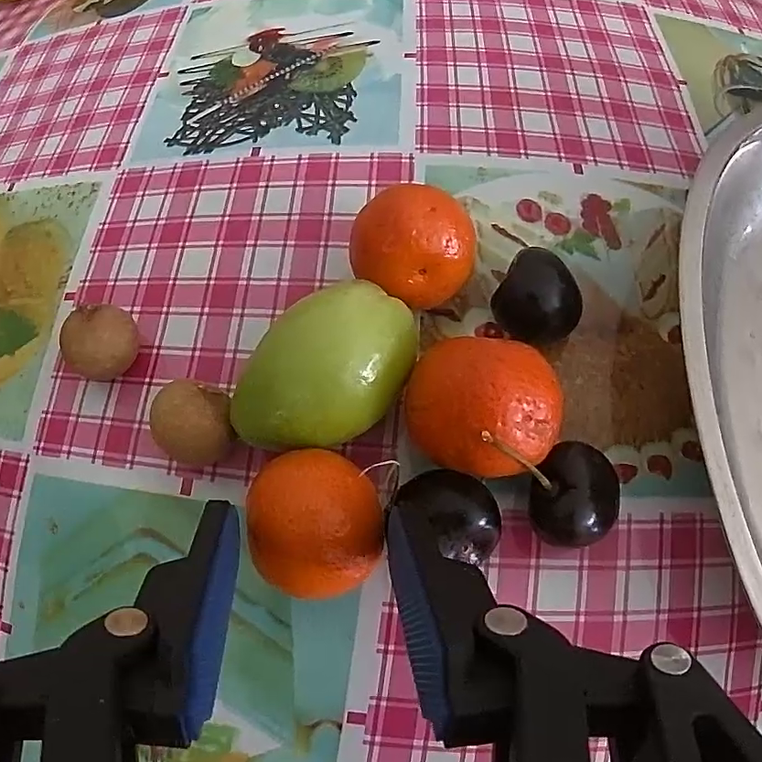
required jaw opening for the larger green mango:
3.8 cm
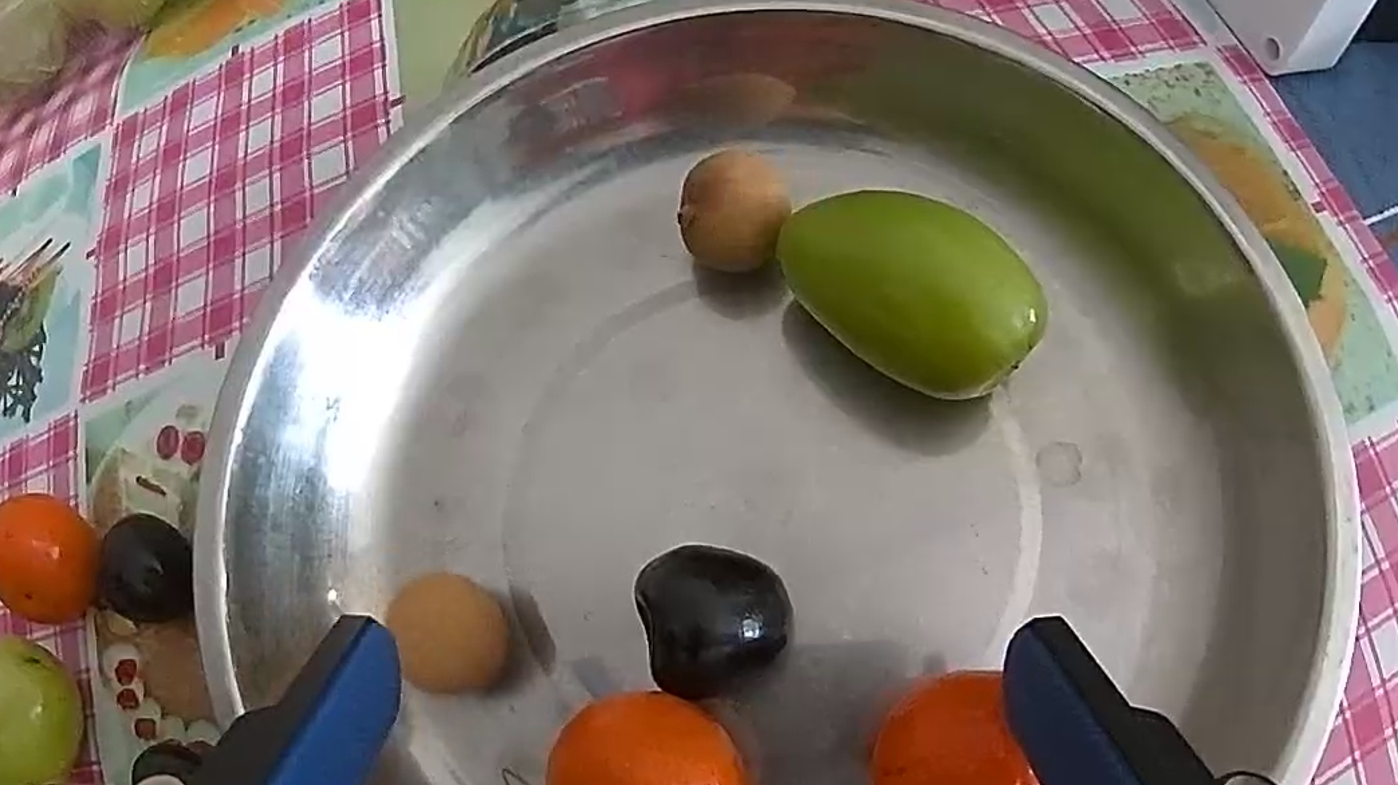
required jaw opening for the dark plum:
2.7 cm
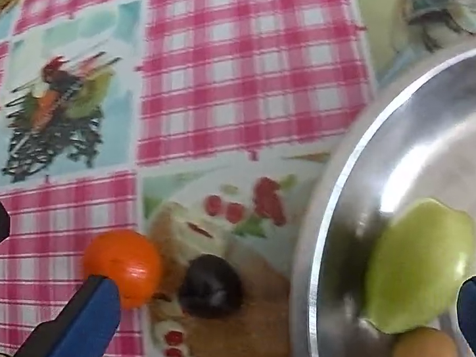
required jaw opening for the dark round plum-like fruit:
2.7 cm
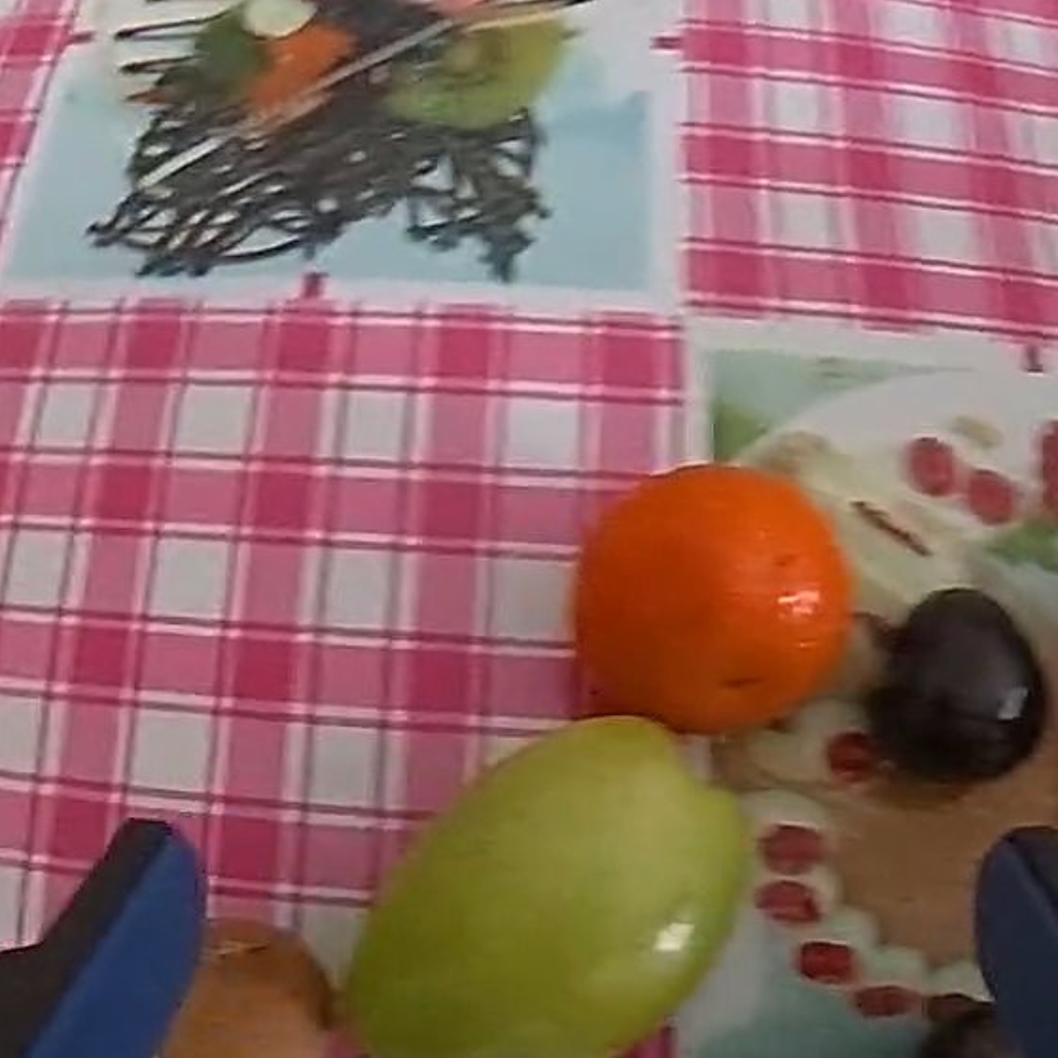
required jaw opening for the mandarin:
3.7 cm
